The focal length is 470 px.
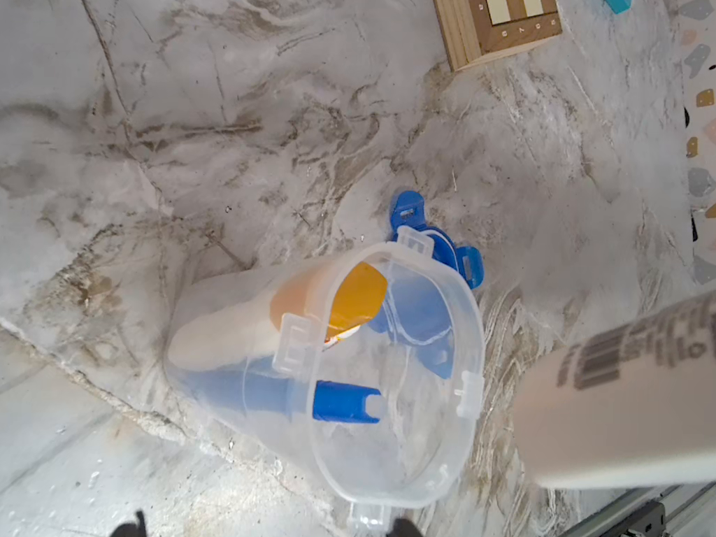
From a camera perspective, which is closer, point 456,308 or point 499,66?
point 456,308

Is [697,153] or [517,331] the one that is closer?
[517,331]

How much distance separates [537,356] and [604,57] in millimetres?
333

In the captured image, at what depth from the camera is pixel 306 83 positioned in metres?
0.31

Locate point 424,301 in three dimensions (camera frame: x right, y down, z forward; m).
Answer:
(0.024, 0.012, 0.188)

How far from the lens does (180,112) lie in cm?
24.9

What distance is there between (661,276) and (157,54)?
64.3 centimetres

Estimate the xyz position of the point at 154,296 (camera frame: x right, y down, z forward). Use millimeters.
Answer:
(-108, 14, 234)

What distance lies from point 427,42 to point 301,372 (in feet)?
1.07

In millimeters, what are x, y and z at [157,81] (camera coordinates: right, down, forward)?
(-109, -95, 241)

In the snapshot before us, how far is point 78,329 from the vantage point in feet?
0.68

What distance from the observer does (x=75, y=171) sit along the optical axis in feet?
0.69

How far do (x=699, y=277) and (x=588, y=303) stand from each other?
1.071 feet

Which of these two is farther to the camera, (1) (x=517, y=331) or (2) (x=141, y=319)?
(1) (x=517, y=331)

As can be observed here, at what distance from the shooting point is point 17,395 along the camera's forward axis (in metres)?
0.19

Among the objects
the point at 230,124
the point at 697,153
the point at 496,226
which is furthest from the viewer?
the point at 697,153

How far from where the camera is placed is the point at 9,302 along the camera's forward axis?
18.8 centimetres

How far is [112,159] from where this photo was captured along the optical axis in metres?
0.22

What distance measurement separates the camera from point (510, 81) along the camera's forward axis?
1.519ft

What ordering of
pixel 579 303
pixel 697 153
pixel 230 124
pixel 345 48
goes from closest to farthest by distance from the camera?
pixel 230 124 < pixel 345 48 < pixel 579 303 < pixel 697 153

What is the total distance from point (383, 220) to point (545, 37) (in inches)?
8.91

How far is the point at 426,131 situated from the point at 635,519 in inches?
17.96

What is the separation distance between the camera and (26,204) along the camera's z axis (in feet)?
0.64
